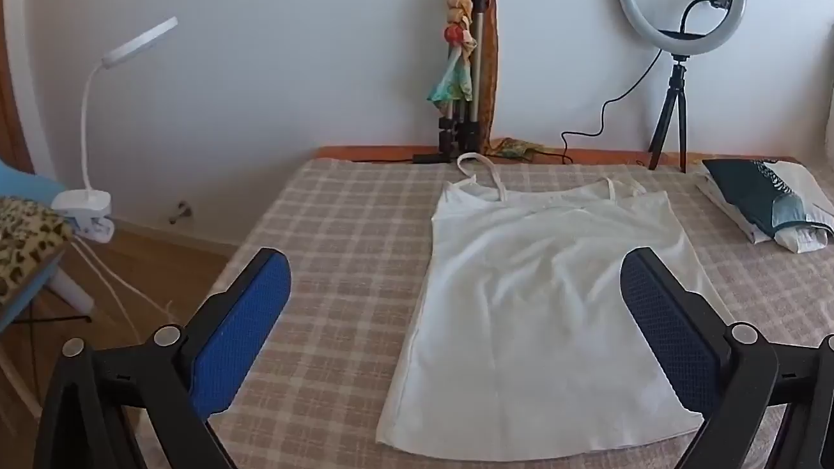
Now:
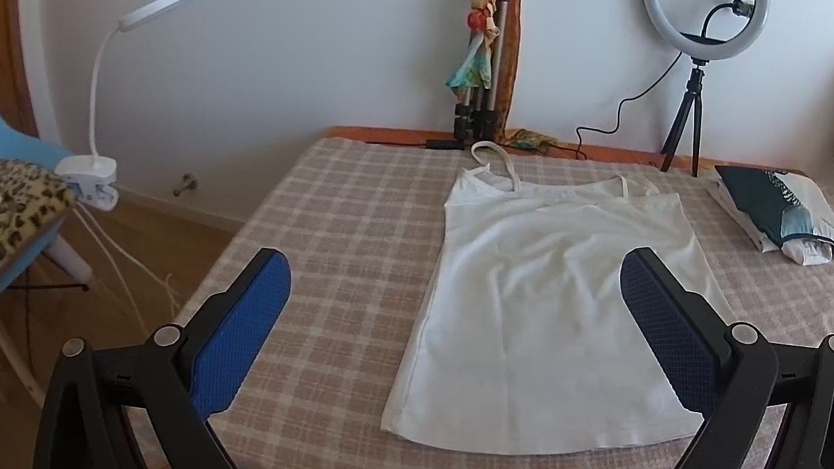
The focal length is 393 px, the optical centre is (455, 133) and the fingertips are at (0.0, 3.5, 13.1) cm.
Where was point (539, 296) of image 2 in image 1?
[527, 303]
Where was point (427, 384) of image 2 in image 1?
[419, 395]
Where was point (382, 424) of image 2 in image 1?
[377, 436]
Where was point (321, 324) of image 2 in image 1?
[315, 342]
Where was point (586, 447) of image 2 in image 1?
[580, 450]
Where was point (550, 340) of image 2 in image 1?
[540, 347]
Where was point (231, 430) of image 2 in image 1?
[234, 449]
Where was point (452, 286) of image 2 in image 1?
[441, 299]
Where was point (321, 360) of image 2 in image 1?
[316, 377]
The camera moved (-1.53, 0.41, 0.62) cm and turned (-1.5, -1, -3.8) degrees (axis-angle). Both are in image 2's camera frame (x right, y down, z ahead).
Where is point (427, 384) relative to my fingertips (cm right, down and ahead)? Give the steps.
In image 1: (419, 395)
Lens distortion: too large to triangulate
Depth by eye ≈ 25.7 cm
Right of the camera ≈ -2.2 cm
Down from the camera ≈ 19.4 cm
Offset = (right, down, depth) - fingertips = (-2.2, 19.4, 25.7) - (0.0, 3.5, 13.1) = (-2.2, 15.9, 12.6) cm
Between the fingers? no
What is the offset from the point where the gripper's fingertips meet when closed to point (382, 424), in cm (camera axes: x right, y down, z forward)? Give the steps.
In image 1: (377, 436)
Lens distortion: too large to triangulate
Depth by eye ≈ 21.7 cm
Right of the camera ≈ -5.1 cm
Down from the camera ≈ 20.6 cm
Offset = (right, down, depth) - fingertips = (-5.1, 20.6, 21.7) - (0.0, 3.5, 13.1) = (-5.1, 17.1, 8.6) cm
Between the fingers? no
